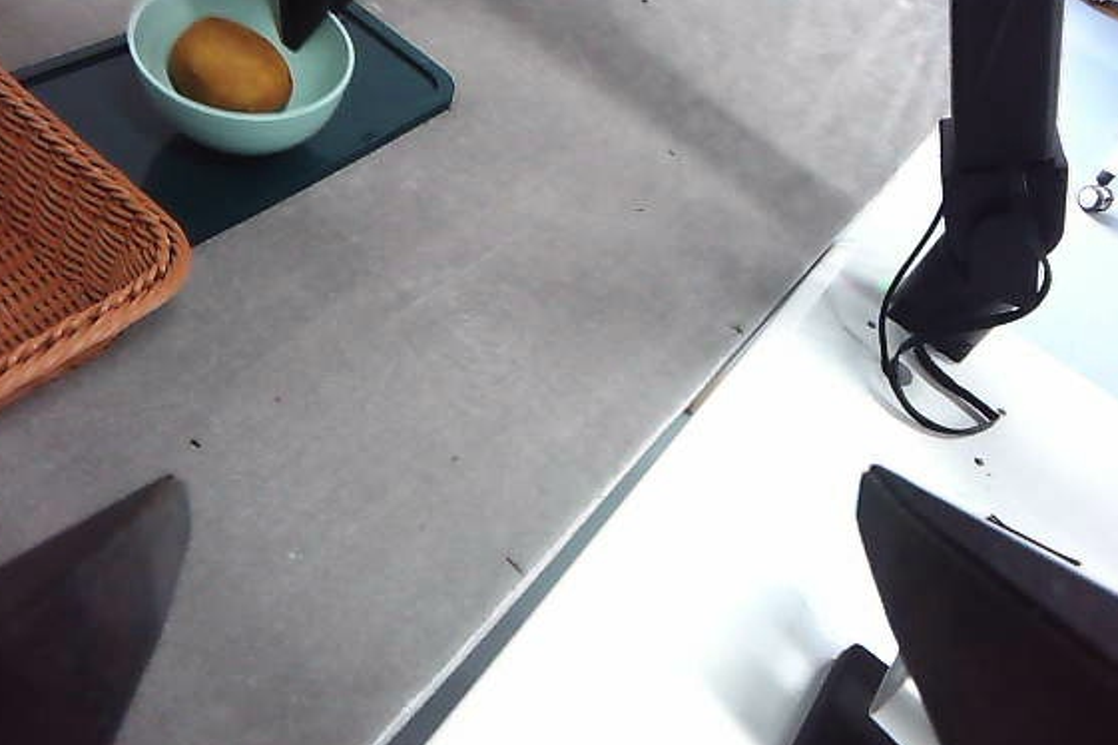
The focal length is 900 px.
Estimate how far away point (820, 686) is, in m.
0.421
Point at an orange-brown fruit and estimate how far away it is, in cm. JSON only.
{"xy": [230, 62], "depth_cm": 51.8}
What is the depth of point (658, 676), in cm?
40.8
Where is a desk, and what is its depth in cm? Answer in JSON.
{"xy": [535, 198], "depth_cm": 59.5}
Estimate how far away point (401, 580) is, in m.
0.407
